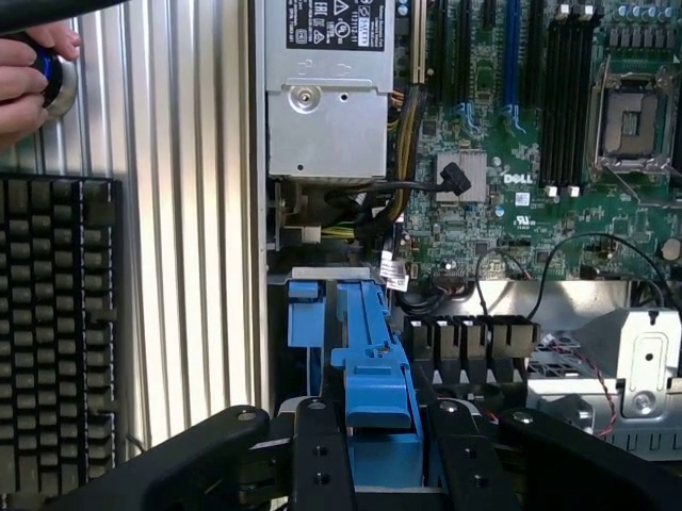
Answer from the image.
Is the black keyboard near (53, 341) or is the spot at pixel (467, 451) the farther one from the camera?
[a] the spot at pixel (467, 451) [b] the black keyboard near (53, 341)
b
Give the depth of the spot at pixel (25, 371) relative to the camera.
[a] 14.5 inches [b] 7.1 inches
a
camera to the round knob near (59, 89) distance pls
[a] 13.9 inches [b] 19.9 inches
a
